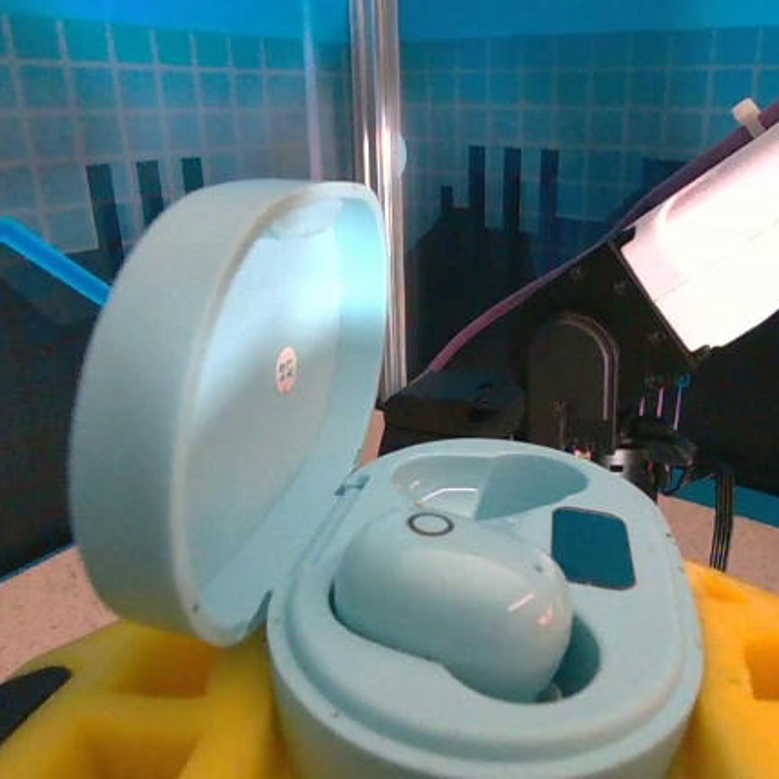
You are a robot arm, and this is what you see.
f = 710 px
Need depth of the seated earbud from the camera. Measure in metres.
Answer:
roughly 0.063m
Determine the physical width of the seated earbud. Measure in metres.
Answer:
roughly 0.013m
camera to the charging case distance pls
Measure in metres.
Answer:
roughly 0.093m
